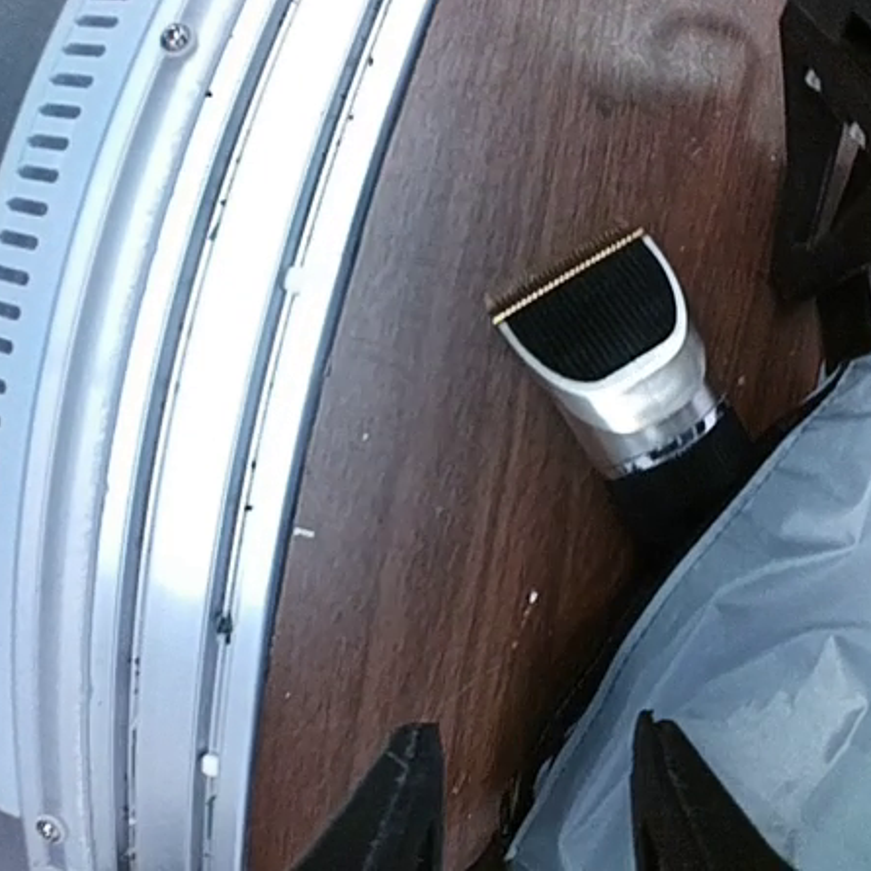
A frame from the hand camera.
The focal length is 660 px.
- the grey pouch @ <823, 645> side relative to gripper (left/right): right
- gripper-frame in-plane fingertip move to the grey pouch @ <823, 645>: right by 0.067 m and down by 0.021 m
